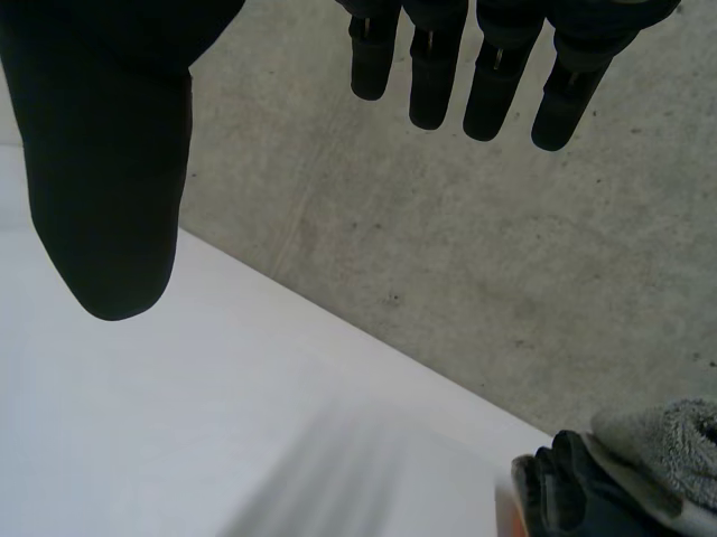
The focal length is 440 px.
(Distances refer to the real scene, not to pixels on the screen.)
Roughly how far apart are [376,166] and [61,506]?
1.868 ft

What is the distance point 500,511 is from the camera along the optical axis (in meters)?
0.44

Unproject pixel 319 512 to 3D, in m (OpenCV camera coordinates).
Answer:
(-0.027, 0.195, 0.345)

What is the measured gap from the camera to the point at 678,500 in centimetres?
23.9

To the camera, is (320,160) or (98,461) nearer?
(98,461)

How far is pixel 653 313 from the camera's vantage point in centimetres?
61.4

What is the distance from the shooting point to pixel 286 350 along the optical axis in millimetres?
559

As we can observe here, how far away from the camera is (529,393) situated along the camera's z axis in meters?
0.68

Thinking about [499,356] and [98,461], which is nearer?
[98,461]

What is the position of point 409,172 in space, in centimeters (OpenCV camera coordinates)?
(8.5, -14.3, 68.6)

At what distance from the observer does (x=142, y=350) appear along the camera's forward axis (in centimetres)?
43.2

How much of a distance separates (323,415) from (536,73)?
53.8 cm

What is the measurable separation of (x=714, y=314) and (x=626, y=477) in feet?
1.43

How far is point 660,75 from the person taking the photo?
0.57 metres

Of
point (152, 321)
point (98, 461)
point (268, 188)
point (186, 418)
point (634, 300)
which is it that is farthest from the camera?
point (268, 188)

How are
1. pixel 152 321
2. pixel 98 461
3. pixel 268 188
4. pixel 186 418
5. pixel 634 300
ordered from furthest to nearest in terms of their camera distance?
pixel 268 188 → pixel 634 300 → pixel 152 321 → pixel 186 418 → pixel 98 461

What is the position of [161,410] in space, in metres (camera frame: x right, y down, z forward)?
(-0.163, 0.123, 0.370)

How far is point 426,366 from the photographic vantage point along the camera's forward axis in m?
0.72

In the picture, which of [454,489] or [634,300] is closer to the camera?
[454,489]

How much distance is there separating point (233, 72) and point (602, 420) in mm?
722

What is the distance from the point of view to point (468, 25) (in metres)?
0.63

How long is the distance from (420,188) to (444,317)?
20.6 centimetres

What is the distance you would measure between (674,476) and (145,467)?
0.34 m
